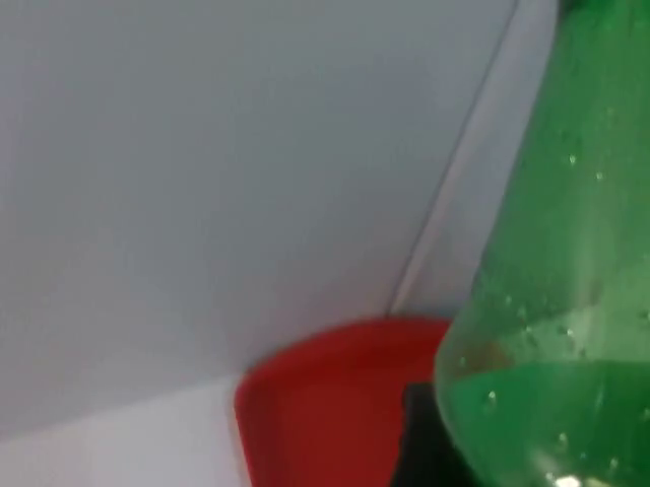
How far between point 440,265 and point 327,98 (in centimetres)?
23.9

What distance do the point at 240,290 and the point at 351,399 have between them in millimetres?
167

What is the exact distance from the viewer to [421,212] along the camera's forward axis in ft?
1.467

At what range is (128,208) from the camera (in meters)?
0.325

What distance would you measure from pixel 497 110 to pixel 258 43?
0.561 feet

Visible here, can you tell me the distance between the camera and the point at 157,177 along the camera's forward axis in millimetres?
315

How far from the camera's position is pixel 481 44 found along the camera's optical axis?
1.106 feet

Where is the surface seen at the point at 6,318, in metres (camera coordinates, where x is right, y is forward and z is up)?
(-0.183, 0.356, -0.036)

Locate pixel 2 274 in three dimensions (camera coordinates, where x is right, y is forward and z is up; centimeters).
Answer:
(-16.9, 32.6, -1.0)

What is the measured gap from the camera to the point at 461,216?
47.0 centimetres

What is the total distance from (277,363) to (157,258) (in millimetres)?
188

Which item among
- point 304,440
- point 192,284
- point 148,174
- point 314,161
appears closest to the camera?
point 148,174

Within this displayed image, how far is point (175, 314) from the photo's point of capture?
0.422 meters

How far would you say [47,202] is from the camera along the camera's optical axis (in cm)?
30.0

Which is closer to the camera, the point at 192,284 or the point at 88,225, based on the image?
the point at 88,225

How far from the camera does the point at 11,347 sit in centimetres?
38.0

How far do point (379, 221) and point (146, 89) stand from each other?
0.671 feet

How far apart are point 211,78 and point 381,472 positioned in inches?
13.77

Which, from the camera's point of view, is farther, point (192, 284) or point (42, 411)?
point (42, 411)

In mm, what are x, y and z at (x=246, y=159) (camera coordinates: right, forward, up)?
(-44, 330, 50)

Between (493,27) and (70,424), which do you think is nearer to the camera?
(493,27)

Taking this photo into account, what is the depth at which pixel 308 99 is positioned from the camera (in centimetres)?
31.4

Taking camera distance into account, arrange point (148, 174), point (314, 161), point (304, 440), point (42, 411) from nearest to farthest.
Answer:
point (148, 174) → point (314, 161) → point (42, 411) → point (304, 440)
